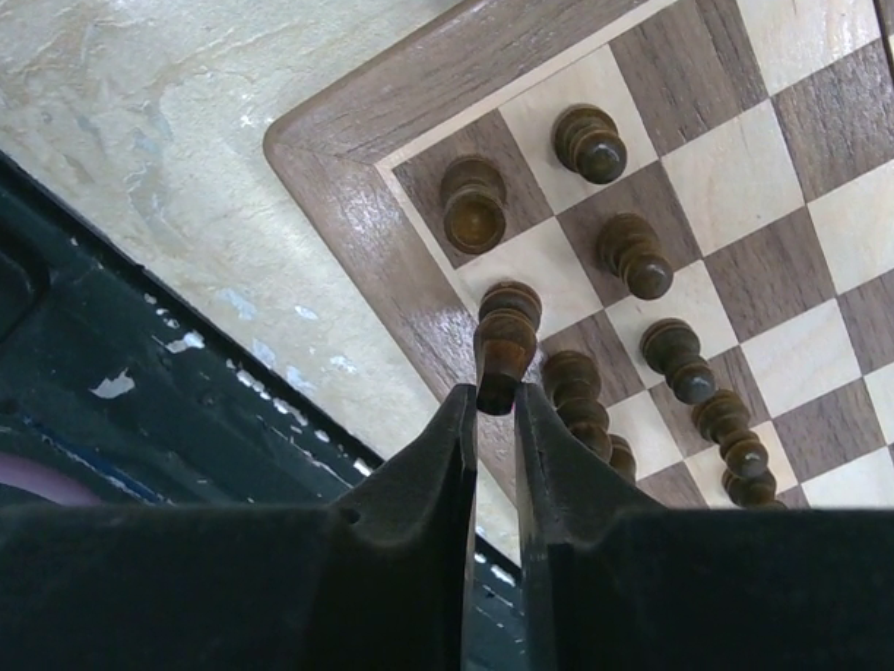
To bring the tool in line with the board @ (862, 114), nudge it right.
